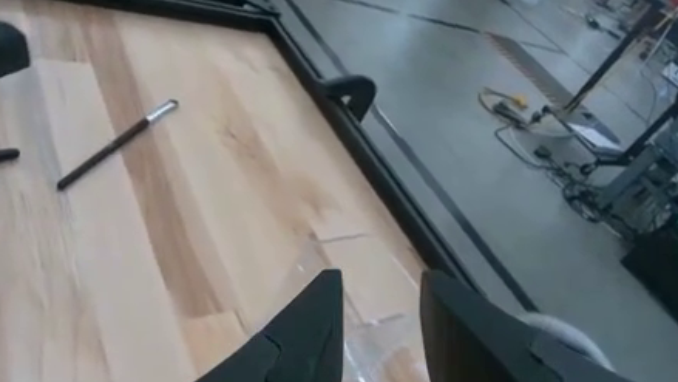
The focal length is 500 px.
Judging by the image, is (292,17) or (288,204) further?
(292,17)

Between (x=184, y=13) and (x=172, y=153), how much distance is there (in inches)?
9.31

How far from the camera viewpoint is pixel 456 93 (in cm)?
309.0

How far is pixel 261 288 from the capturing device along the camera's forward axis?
346mm

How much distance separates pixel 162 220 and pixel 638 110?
4.202 metres

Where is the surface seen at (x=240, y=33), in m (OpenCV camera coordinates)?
(-0.119, -0.189, 0.605)

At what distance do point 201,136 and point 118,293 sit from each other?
17.7 cm

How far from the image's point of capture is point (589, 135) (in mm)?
3234

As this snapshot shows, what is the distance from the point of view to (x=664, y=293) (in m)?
2.336

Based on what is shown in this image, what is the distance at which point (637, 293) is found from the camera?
2327mm

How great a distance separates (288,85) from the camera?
1.849 feet

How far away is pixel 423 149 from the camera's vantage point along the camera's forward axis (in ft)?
7.963

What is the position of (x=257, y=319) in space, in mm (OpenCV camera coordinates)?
(-54, 84, 327)

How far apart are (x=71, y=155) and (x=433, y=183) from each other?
6.466 ft

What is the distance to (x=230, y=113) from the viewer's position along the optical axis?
0.479m

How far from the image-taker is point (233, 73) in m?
0.533

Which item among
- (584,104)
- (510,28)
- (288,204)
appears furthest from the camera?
(510,28)

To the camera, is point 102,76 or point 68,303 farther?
point 102,76

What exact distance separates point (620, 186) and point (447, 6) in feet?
7.394

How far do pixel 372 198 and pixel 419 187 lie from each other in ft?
5.540

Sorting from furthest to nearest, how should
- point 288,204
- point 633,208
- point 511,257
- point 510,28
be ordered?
point 510,28 > point 633,208 > point 511,257 > point 288,204

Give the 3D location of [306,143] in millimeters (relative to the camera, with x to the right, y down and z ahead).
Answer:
(-32, -47, 498)

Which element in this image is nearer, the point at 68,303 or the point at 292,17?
the point at 68,303
